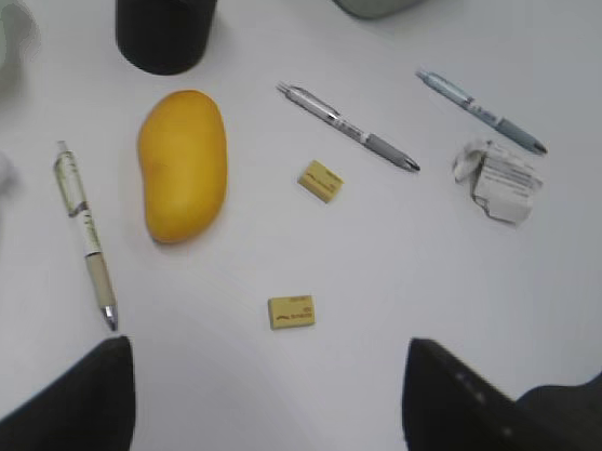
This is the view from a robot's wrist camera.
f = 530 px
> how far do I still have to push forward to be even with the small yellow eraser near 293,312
Around 24.0 cm
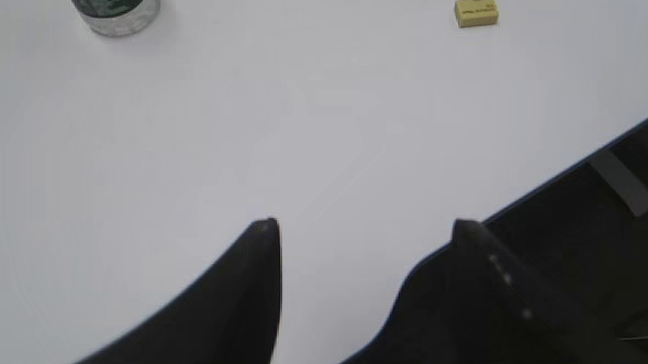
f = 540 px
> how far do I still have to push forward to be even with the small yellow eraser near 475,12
Around 34.1 cm
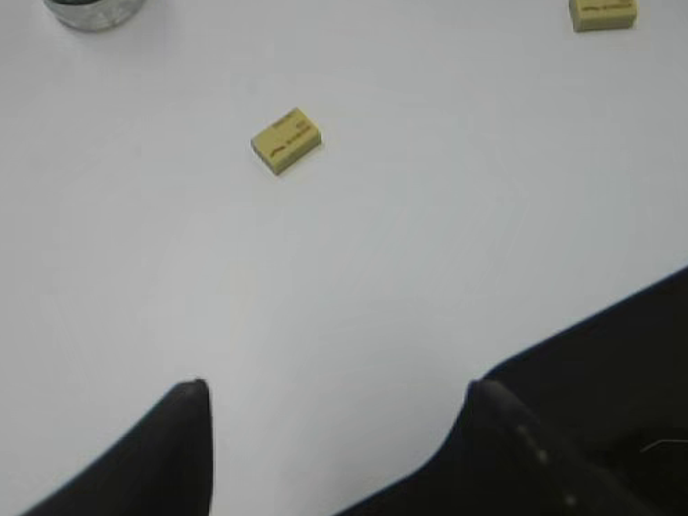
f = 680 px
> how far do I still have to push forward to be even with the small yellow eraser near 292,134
Around 25.6 cm
